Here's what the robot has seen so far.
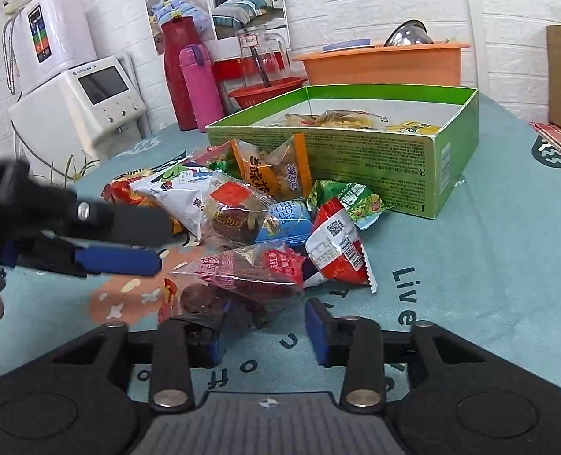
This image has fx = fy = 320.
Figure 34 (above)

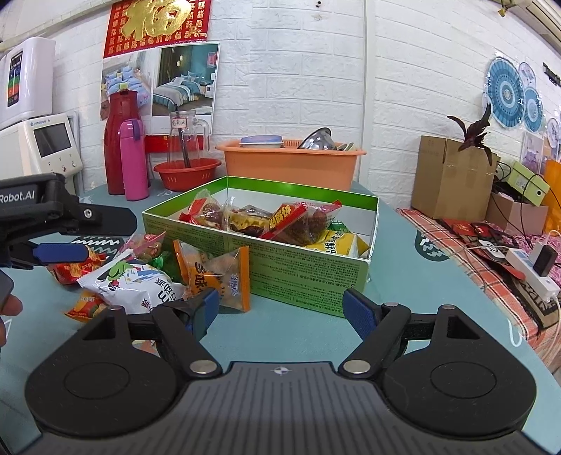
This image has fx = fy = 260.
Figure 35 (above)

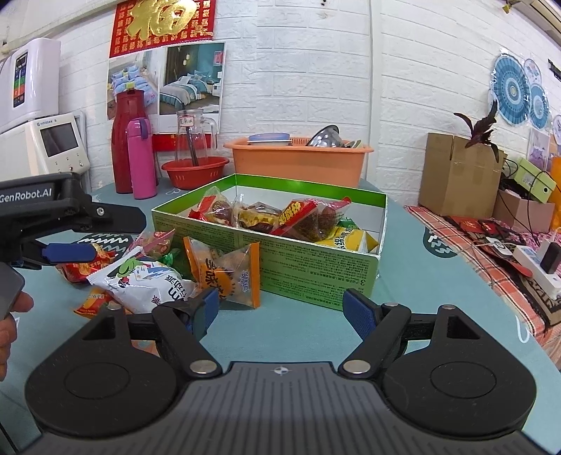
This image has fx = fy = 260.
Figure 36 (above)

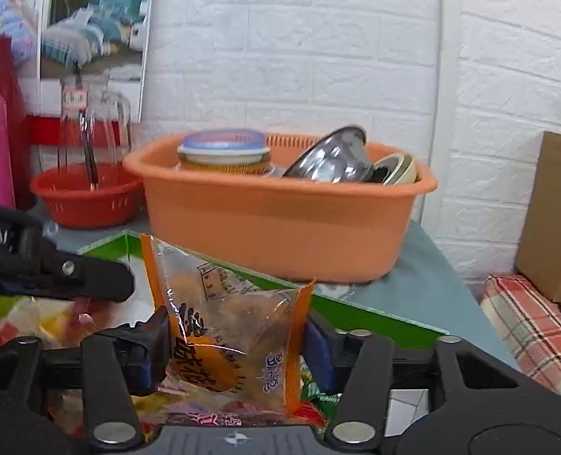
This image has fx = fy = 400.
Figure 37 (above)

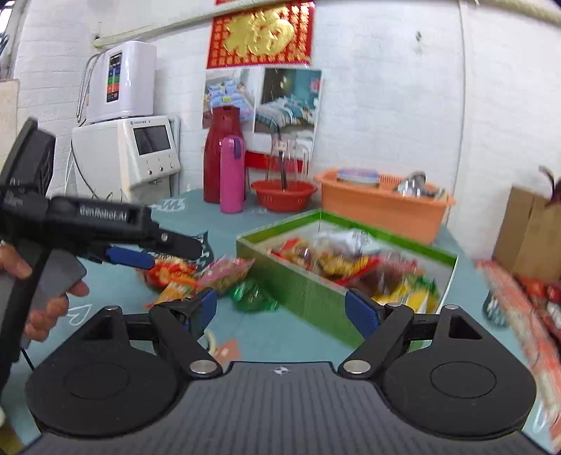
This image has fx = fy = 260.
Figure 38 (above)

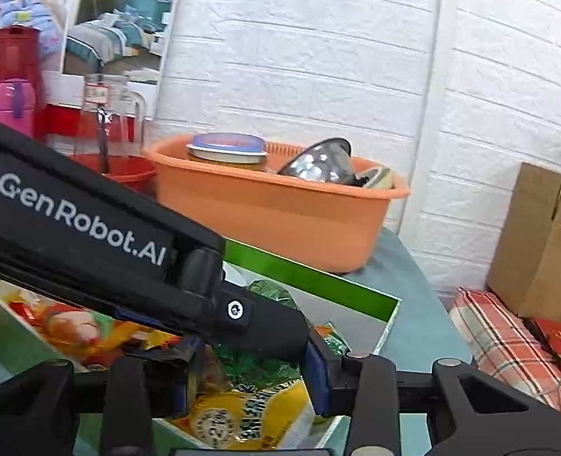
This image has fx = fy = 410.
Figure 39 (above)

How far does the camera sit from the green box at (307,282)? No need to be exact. 0.34 metres
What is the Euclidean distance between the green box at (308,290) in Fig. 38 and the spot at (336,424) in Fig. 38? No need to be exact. 0.25 metres
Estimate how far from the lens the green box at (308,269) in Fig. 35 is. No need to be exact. 0.23 metres
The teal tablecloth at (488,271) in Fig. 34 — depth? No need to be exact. 0.18 metres
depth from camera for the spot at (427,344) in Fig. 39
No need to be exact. 0.38 metres
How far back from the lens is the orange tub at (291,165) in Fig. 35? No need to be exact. 0.50 metres
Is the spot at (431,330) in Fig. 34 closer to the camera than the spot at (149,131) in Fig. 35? yes
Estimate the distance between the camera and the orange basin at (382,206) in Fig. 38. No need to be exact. 0.49 metres
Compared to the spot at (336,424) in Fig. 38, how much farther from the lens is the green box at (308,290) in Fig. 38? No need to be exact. 0.24 metres
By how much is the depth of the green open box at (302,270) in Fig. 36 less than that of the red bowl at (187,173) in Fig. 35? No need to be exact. 0.34 metres
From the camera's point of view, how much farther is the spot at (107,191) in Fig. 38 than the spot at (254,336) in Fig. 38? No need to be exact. 0.48 metres
